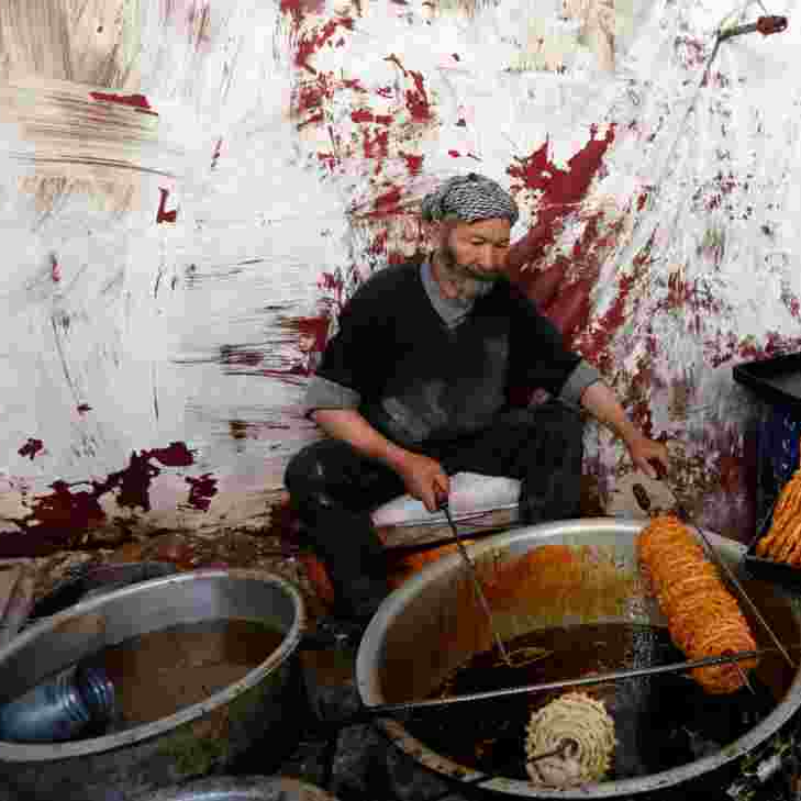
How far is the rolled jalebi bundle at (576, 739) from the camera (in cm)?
240.2
